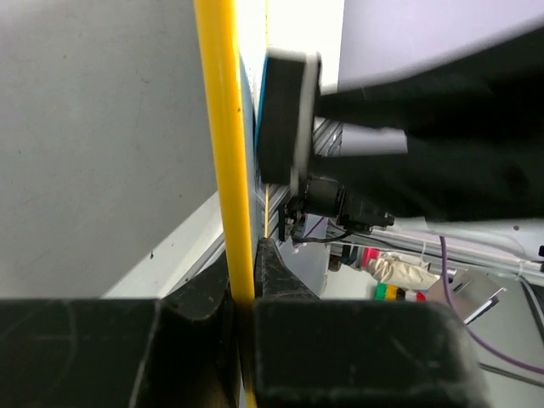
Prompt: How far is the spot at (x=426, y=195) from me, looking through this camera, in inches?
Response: 4.9 in or so.

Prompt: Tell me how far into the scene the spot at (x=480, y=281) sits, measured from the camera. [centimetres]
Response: 87.4 cm from the camera.

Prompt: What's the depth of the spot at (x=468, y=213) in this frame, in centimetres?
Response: I'd say 12.7 cm.

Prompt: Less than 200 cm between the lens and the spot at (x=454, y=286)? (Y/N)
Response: Y

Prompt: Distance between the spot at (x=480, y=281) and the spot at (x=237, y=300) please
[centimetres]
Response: Around 99.2 cm.

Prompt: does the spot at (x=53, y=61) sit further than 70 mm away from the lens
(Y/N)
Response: Y

